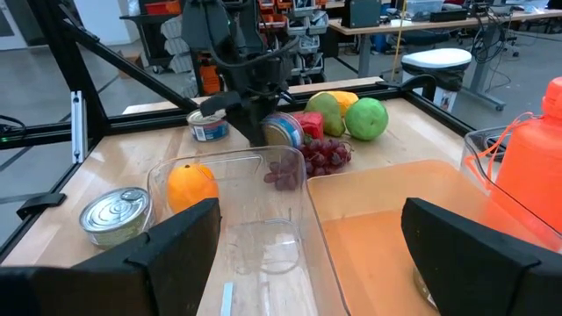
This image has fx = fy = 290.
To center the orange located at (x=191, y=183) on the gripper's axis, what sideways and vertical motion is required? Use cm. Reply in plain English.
The alignment correction needed for the orange located at (x=191, y=183) in the gripper frame is 12.7 cm to the left and 10.0 cm down.

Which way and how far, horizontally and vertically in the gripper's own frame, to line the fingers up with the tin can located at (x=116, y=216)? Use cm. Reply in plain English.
The alignment correction needed for the tin can located at (x=116, y=216) in the tool frame is 22.0 cm to the left and 13.6 cm down.

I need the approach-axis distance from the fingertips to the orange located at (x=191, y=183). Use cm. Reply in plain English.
23.0 cm.

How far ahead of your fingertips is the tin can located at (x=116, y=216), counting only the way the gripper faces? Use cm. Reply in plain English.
The tin can located at (x=116, y=216) is 21.0 cm ahead.

